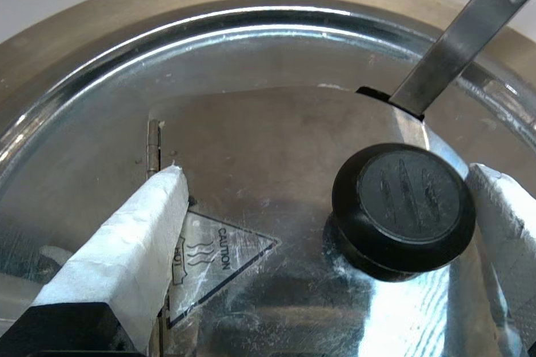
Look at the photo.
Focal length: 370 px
Input: In a pixel editor, which arrow, right or left, would you hold to drag a marker placed on the black knob over to the hinge?
Output: left
Input: Would the ladle handle have to move rightward in the picture to reach its centre?
Output: no
Input: Which has less clearance from the photo's bottom edge, the hinge or the ladle handle?
Output: the hinge
Input: From the camera's view, would pushing the caution triangle on its right side make it slide toward the black knob?
Output: no
Input: Which side of the image, right or left, is nearer to the hinge?
Output: left
Input: Suppose the caution triangle stays put and the ladle handle is blown toward it. Would the ladle handle drift to the right in the photo?
Output: no
